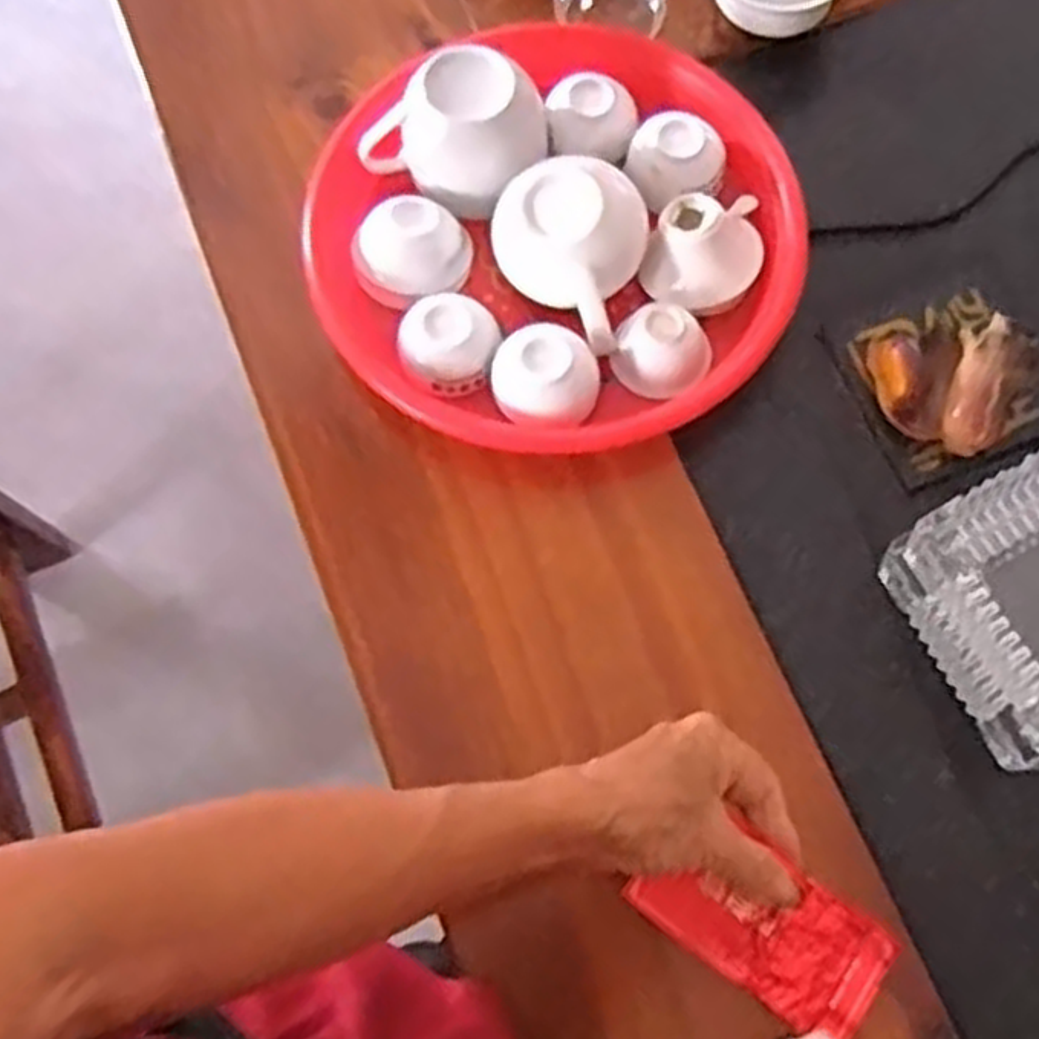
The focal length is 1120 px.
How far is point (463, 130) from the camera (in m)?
0.56
